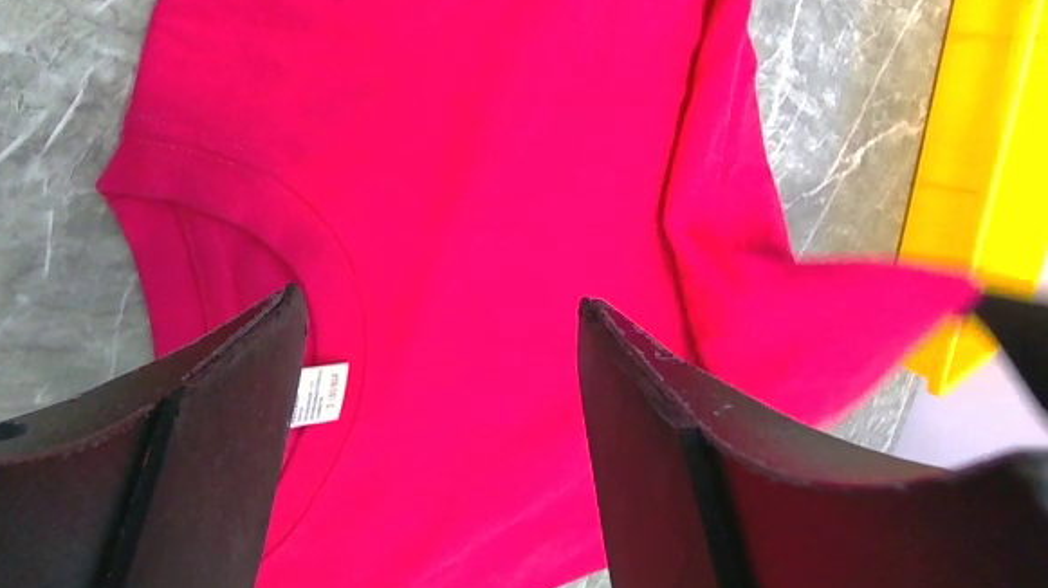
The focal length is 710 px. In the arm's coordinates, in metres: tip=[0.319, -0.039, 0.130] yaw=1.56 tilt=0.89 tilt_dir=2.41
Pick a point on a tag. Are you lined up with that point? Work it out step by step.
Tag: at (320, 397)
Spot straight below the gripper: (235, 210)
Error right in the picture: about 0.028 m
Error up in the picture: about -0.079 m
Picture right, in the arm's axes = (cos(yaw), sin(yaw)) = (cos(1.56), sin(1.56)) = (0.011, 1.000)
Picture up, in the arm's axes = (-sin(yaw), cos(yaw)) = (-1.000, 0.011)
Move = error right * picture right + error up * picture up = 0.028 * (0.011, 1.000) + (-0.079) * (-1.000, 0.011) = (0.079, 0.027) m
Goal = tip + move = (0.319, -0.039) + (0.079, 0.027) = (0.398, -0.012) m
Length of the move = sqrt(0.079^2 + 0.027^2) = 0.083 m
Lined up (within 0.02 m)? 0.083 >= 0.02, so no
